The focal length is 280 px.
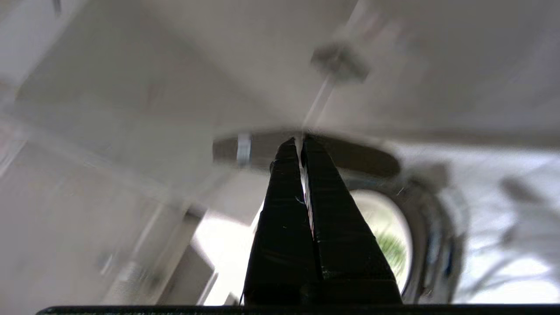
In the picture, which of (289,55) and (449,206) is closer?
(449,206)

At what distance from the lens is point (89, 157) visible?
2.304 ft

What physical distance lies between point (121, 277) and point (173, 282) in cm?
23.4

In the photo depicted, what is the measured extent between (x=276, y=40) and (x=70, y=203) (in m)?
1.094

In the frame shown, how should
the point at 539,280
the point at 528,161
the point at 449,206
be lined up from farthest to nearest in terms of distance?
the point at 449,206
the point at 528,161
the point at 539,280

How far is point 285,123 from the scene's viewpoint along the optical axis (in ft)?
3.310

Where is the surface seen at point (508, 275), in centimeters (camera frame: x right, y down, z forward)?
(36.2, 18.3, 44.0)

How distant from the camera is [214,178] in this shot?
91.0 cm

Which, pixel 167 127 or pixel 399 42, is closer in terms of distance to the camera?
pixel 399 42

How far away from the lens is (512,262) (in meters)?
0.444

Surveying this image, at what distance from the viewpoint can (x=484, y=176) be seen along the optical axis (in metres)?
0.529

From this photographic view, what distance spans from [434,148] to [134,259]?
1.316m

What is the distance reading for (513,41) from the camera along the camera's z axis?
34.4 cm

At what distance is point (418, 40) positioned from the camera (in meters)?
0.416

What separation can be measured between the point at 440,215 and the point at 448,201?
0.100 metres

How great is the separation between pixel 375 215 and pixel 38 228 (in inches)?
49.93

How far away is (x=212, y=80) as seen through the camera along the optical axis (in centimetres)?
88.5

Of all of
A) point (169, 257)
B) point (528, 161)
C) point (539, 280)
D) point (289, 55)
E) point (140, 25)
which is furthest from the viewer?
point (169, 257)

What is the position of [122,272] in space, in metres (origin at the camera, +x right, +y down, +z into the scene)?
(-0.724, 0.512, 1.271)

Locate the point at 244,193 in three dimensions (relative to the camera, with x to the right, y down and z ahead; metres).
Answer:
(-0.125, 0.115, 0.973)

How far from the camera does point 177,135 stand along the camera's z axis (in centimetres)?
83.7

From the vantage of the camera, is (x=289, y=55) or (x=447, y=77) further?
(x=289, y=55)

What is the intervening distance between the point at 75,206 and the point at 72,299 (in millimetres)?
388
